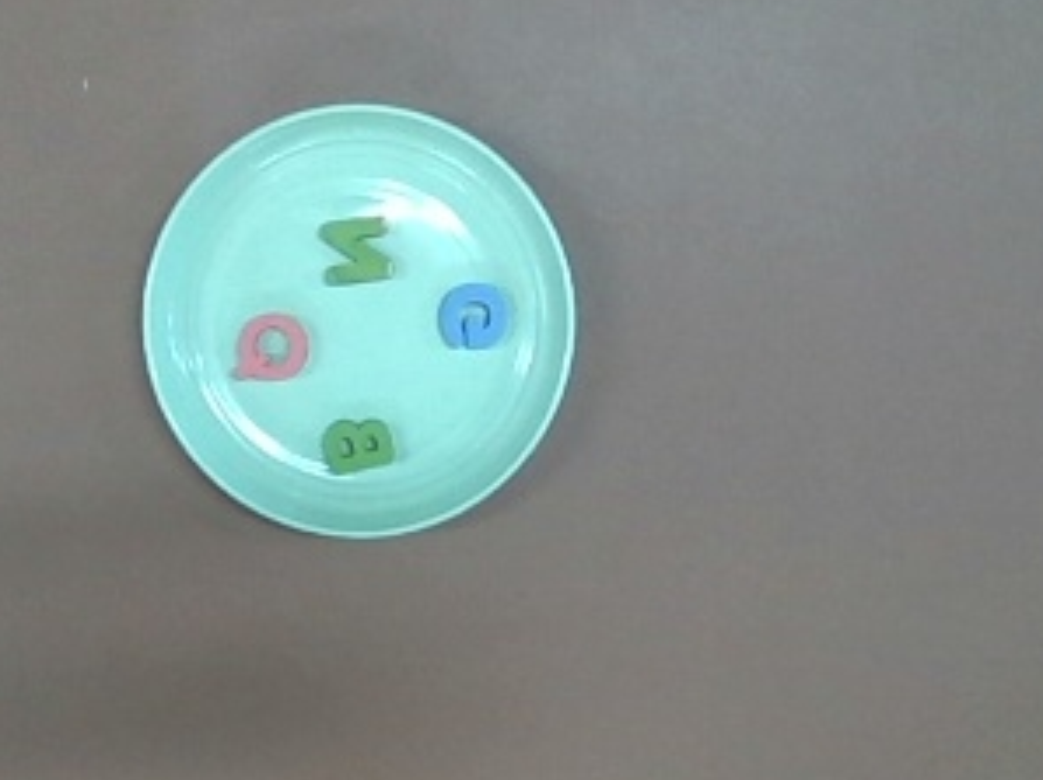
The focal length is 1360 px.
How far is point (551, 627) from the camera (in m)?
0.664
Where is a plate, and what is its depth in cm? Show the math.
Location: (355, 302)
Edge pixels: (358, 106), (358, 536)
Span in the image = 536 - 106 = 430 px
True span ≈ 19.7 cm
Depth = focal length × true span / span in the image = 1360 × 19.7 / 430 = 62.3 cm
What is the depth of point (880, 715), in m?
0.664
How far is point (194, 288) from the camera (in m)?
0.635
